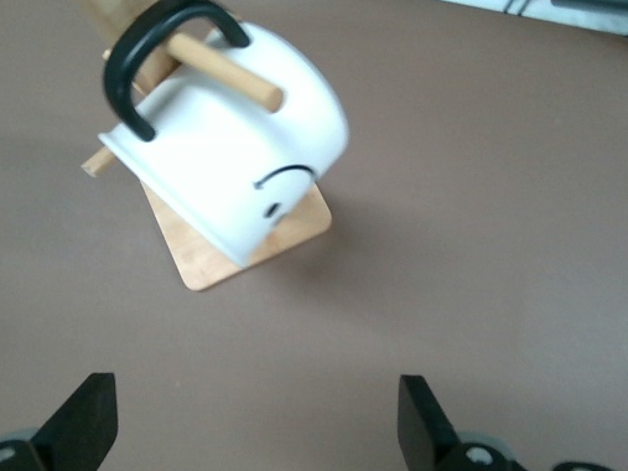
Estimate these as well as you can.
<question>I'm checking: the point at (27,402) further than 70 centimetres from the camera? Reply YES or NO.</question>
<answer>NO</answer>
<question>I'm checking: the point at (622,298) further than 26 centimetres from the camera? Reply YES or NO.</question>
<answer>YES</answer>
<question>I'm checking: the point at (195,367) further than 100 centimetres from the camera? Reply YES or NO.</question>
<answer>NO</answer>
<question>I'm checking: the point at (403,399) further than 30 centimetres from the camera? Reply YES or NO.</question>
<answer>NO</answer>
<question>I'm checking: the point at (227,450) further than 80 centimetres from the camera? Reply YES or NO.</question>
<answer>NO</answer>
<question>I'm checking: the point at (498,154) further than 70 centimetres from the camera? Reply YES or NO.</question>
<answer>NO</answer>
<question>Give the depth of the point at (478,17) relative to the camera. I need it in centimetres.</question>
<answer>Roughly 52.6 centimetres</answer>
